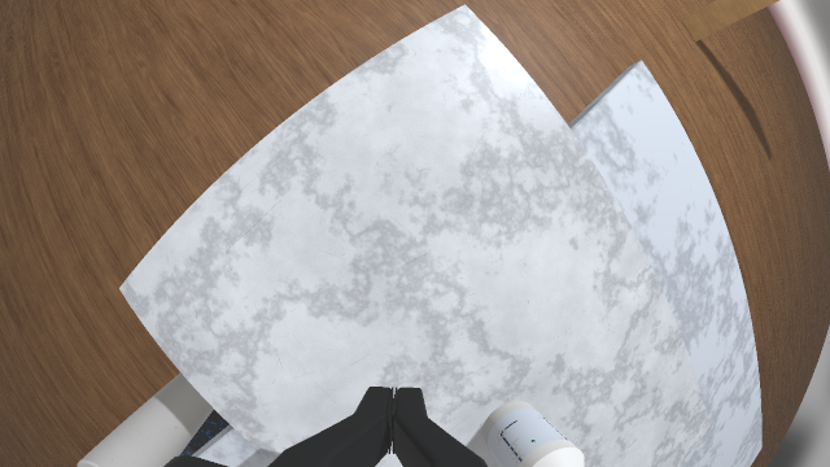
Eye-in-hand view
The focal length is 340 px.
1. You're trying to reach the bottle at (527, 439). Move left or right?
right
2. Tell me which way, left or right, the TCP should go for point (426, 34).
right
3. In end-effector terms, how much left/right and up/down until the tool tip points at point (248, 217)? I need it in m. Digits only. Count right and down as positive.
-0.118, -0.085
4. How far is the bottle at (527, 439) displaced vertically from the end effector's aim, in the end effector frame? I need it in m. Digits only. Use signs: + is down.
0.082
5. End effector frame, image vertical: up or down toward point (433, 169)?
up
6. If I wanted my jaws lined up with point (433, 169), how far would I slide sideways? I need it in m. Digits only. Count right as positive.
0.021
